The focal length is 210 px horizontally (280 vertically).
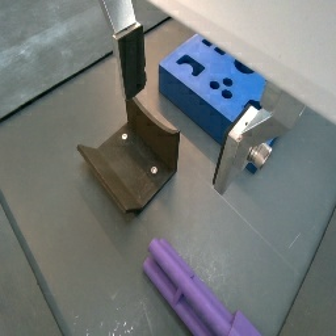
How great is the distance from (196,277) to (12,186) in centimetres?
30.1

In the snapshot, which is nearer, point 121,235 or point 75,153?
point 121,235

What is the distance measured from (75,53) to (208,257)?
41.2 centimetres

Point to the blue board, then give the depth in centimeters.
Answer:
[210, 86], 37.7 centimeters

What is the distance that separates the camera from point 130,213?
30.8 cm

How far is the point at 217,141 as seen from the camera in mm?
373

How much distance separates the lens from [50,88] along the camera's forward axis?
0.423 metres

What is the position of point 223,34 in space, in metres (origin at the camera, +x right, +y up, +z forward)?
(0.022, 0.038, 0.077)

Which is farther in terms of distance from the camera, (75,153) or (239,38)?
(75,153)

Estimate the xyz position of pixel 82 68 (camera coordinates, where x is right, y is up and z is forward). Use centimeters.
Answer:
(-18.2, 16.5, 45.0)

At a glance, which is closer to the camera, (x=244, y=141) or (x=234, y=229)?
(x=244, y=141)

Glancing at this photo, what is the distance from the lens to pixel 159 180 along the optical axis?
32.7 centimetres

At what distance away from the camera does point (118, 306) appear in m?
0.253

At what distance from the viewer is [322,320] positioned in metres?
0.222

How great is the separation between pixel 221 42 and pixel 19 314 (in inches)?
10.92

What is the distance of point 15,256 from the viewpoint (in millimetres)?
261

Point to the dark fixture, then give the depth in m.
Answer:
[133,164], 0.340 m

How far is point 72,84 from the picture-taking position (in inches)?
17.22

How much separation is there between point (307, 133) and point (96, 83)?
17.04 inches
